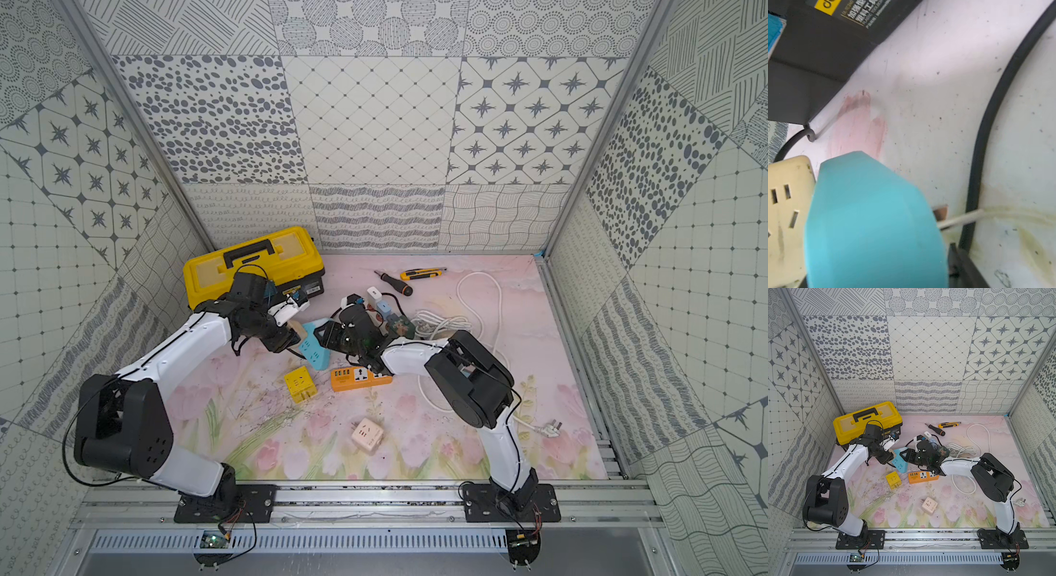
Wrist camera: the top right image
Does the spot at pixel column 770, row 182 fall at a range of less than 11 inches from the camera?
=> yes
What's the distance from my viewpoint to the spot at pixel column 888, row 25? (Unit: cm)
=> About 23.0 centimetres.
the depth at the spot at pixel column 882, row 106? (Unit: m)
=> The camera is 0.245 metres from the spot at pixel column 882, row 106.
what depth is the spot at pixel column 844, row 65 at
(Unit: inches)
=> The spot at pixel column 844, row 65 sits about 10.6 inches away.
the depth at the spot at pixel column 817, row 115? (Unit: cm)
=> It's 36.1 centimetres away.
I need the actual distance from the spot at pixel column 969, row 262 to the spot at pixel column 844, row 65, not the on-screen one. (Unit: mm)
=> 239 millimetres or so.
